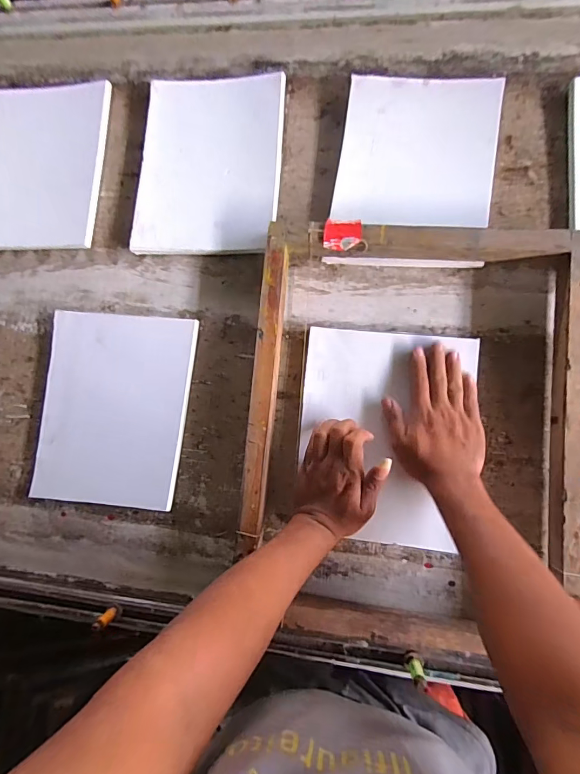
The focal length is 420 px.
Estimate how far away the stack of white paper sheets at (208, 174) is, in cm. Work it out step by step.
Opposite edges: (207, 80), (207, 254)
True span ~ 25.7 cm
Apparent span = 254 - 80 = 174 px
Depth = focal length * true span / apparent span = 420 * 25.7 / 174 = 62.0 cm
